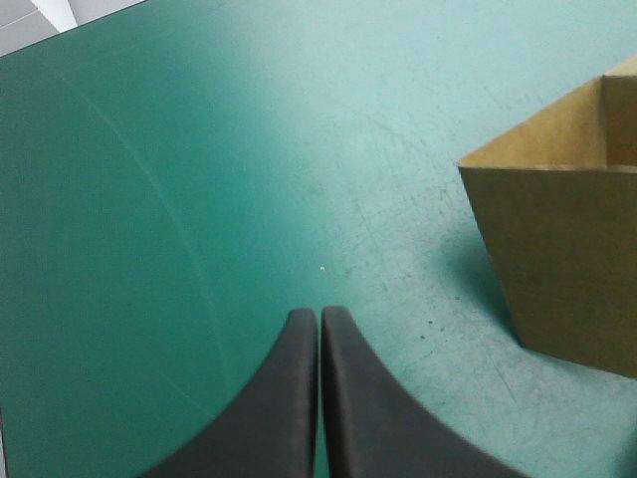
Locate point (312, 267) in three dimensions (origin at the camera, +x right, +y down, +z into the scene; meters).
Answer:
(-0.002, 0.046, 0.428)

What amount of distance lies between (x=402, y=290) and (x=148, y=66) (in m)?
0.347

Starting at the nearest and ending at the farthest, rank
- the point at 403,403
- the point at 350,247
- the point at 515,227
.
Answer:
the point at 403,403 → the point at 515,227 → the point at 350,247

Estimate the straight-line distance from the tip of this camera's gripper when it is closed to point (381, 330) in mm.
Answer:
295

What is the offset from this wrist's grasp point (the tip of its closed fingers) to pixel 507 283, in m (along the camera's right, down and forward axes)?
(0.130, 0.015, 0.217)

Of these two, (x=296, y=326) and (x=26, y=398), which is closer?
(x=296, y=326)

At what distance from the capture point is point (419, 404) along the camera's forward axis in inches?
3.02

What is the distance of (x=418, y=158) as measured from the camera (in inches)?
17.51

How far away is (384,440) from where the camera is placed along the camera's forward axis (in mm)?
66

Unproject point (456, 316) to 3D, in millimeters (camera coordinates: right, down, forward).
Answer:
(114, 82, 398)

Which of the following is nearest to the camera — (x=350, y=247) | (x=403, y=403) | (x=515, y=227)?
(x=403, y=403)

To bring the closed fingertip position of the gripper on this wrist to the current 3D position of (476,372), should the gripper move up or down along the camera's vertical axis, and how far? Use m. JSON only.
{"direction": "down", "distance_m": 0.091}

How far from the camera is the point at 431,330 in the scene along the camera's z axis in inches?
15.65

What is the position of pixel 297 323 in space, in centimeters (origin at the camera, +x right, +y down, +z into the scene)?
(-0.4, 2.3, 10.6)

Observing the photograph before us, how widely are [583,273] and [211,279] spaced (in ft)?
0.952

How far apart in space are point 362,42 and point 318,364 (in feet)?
1.445

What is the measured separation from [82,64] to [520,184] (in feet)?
1.541

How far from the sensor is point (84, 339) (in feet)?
1.436

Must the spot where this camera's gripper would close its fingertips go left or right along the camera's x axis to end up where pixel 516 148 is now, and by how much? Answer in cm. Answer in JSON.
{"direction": "right", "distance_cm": 12.7}

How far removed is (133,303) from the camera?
0.441 meters

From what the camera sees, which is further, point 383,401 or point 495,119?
point 495,119

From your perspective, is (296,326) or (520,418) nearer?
(296,326)

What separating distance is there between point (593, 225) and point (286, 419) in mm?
240

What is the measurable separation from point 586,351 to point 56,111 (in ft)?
1.734

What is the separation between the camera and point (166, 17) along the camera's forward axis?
1.758ft

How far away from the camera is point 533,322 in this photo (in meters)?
0.351

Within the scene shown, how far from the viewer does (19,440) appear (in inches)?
16.48
